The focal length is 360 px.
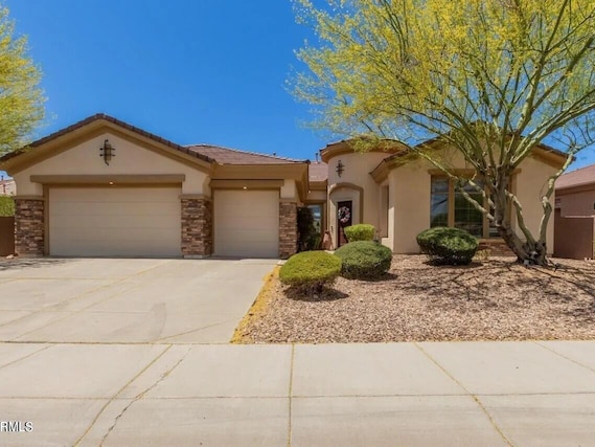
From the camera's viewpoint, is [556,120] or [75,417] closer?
[75,417]

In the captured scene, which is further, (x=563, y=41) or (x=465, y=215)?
(x=465, y=215)

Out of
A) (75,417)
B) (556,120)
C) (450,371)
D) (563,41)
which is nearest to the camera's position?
(75,417)

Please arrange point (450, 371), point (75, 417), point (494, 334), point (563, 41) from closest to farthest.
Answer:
1. point (75, 417)
2. point (450, 371)
3. point (494, 334)
4. point (563, 41)

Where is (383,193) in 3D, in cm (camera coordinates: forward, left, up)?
(1624, -389, 138)

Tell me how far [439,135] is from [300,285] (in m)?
5.42

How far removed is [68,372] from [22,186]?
468 inches

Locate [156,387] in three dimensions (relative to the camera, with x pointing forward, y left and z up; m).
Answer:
(3.47, 1.39, -1.61)

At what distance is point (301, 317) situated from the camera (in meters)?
5.71

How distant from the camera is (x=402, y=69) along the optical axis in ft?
24.4

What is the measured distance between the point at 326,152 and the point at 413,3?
37.4 feet

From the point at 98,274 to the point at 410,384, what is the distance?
8599 mm

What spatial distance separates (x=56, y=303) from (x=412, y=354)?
6339 millimetres

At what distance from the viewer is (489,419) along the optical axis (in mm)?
2967

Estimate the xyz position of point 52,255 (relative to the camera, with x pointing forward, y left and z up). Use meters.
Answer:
(12.81, 8.90, -1.18)

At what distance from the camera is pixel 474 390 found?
3424 mm

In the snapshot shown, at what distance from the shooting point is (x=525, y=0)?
6475mm

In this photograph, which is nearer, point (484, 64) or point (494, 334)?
point (494, 334)

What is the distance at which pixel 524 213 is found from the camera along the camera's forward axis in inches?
496

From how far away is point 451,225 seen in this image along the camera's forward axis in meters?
12.8

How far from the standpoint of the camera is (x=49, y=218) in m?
13.0

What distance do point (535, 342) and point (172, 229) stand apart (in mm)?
11089

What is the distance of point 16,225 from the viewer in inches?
499
